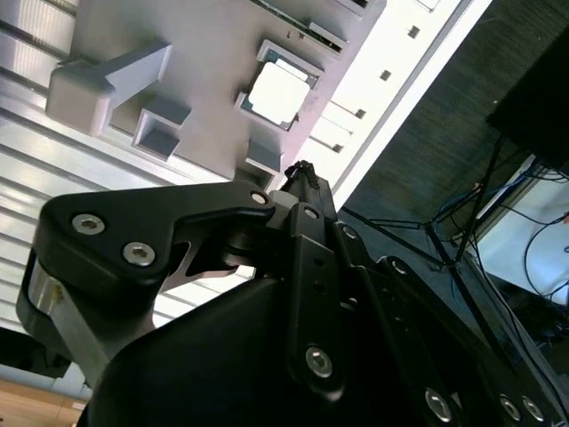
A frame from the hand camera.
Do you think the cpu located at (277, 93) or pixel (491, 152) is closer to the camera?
The cpu located at (277, 93)
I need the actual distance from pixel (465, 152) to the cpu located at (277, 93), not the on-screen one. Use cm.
Roughly 115.3cm
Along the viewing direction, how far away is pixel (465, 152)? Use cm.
Roughly 124.4cm
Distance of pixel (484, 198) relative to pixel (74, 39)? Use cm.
Roughly 119.3cm
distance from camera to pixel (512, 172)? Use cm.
Roughly 116.5cm
